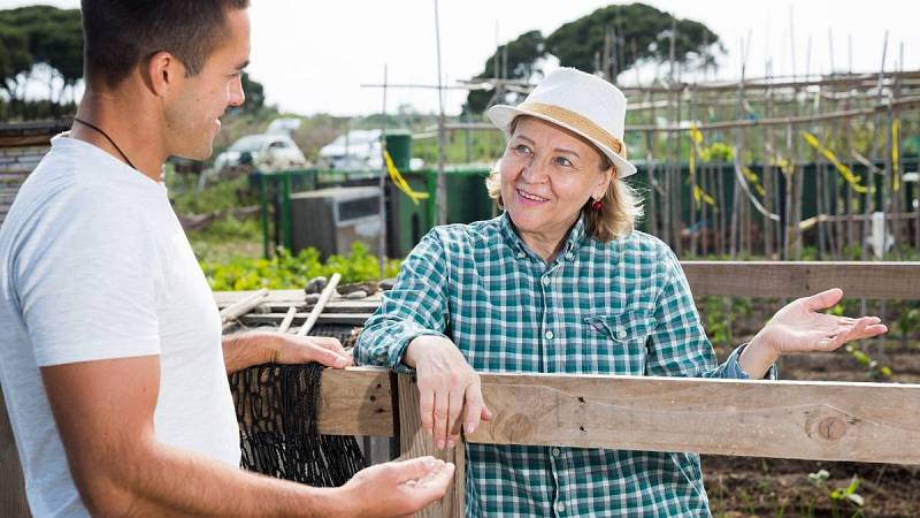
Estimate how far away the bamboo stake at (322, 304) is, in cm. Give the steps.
Edges: (340, 273), (301, 336)
True size ≈ 21.0 cm
Apparent size = √((340 - 301)² + (336 - 273)²) = 74 px
Focal length ≈ 1030 px
Depth = focal length × true size / apparent size = 1030 × 21.0 / 74 = 292.3 cm
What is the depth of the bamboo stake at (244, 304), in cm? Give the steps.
Edges: (220, 318), (268, 293)
True size ≈ 16.0 cm
Apparent size = √((268 - 220)² + (318 - 293)²) = 54 px
Depth = focal length × true size / apparent size = 1030 × 16.0 / 54 = 305.2 cm
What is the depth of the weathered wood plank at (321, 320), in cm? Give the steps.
Edges: (240, 318), (367, 319)
True size ≈ 36.7 cm
Apparent size = √((367 - 240)² + (319 - 318)²) = 127 px
Depth = focal length × true size / apparent size = 1030 × 36.7 / 127 = 297.6 cm
